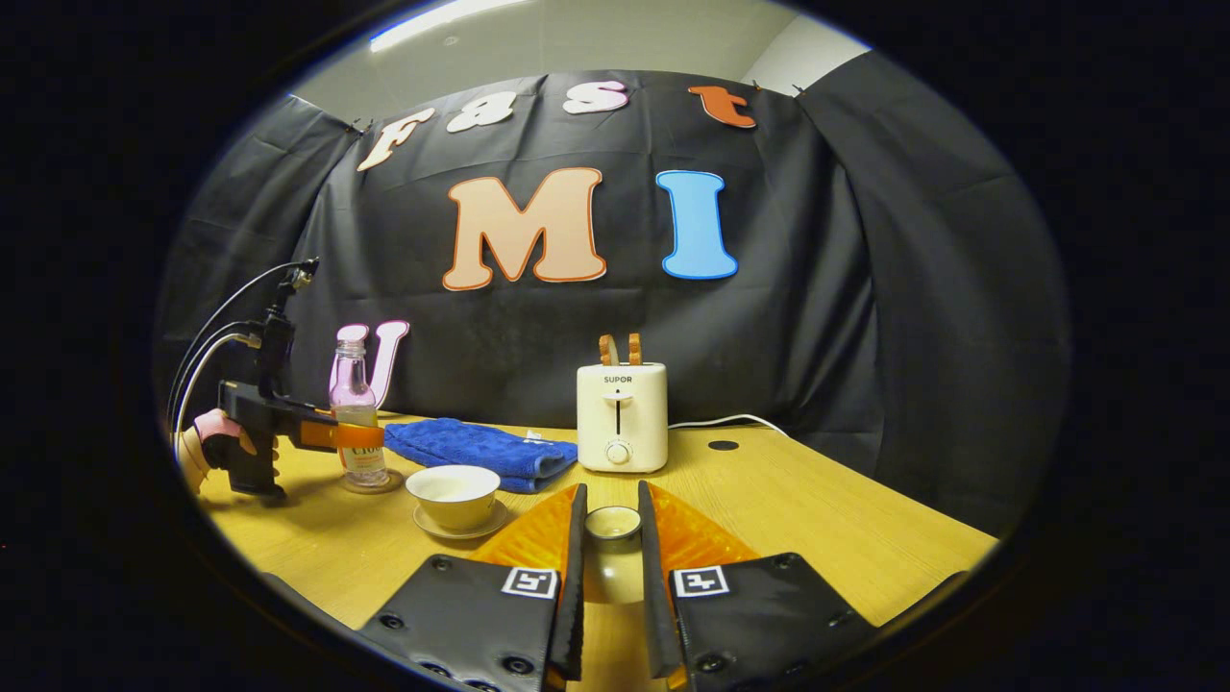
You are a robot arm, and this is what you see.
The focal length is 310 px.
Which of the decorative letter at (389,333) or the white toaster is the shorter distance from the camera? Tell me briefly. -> the white toaster
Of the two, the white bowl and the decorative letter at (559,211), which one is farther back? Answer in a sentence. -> The decorative letter lies farther out.
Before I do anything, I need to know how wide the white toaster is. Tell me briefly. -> Close to 126 millimeters.
